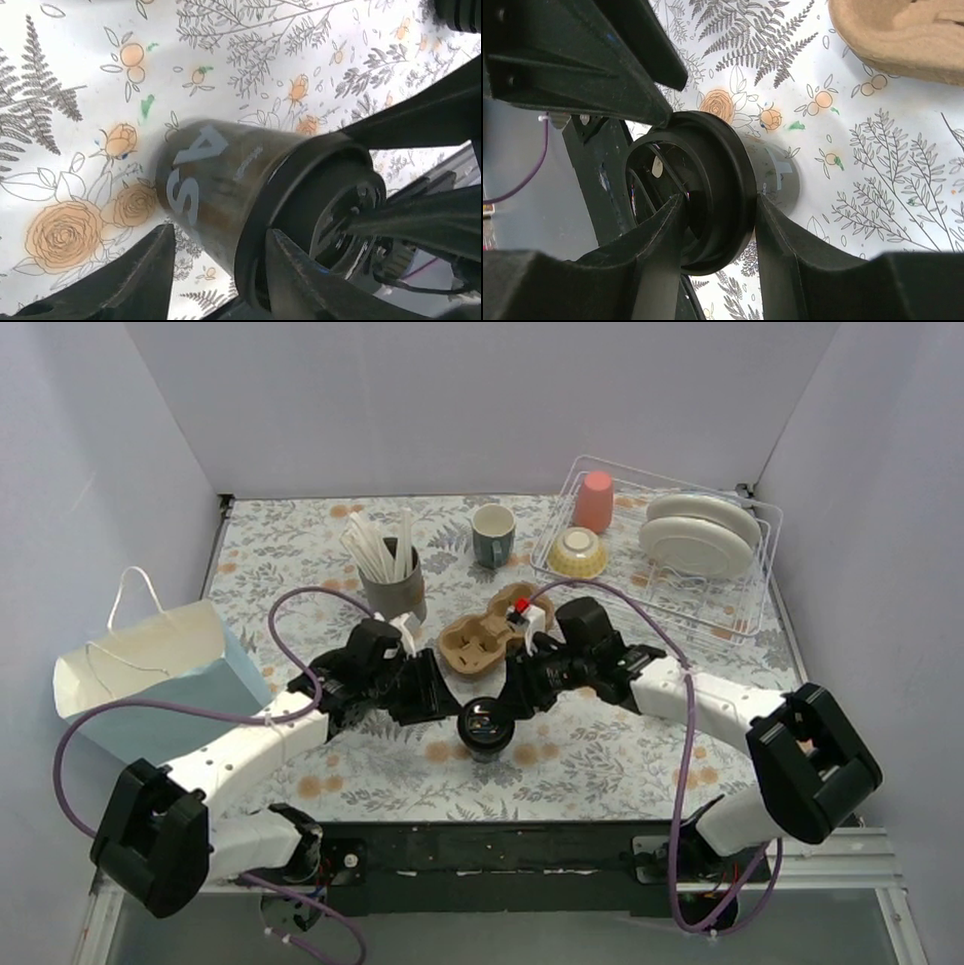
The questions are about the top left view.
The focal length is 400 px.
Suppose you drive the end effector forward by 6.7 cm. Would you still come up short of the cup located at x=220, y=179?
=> no
